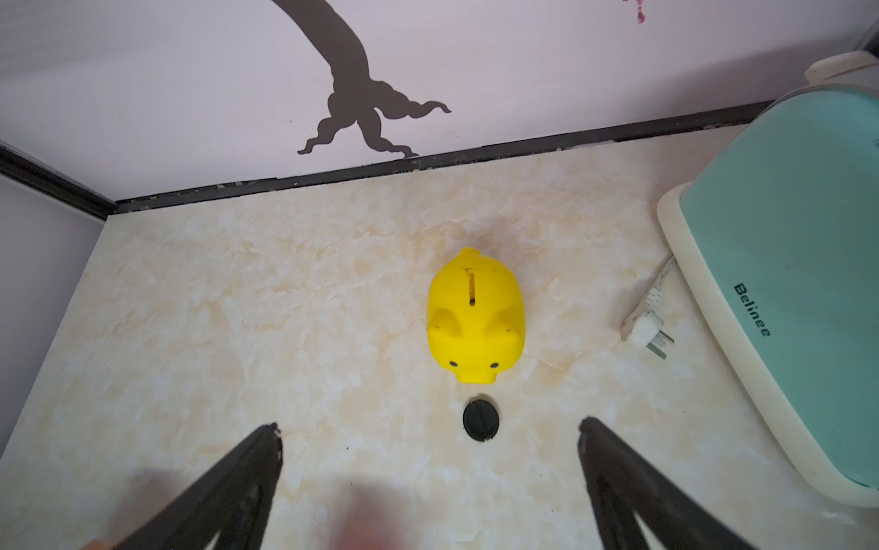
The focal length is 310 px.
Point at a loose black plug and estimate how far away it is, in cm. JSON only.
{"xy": [481, 418], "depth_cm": 32.4}
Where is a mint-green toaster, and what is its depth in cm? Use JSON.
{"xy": [784, 285], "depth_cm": 23.2}
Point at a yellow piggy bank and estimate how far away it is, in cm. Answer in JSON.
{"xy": [475, 315], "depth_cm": 26.8}
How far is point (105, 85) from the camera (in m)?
0.403
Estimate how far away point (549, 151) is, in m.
0.457
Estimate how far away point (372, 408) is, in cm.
35.8
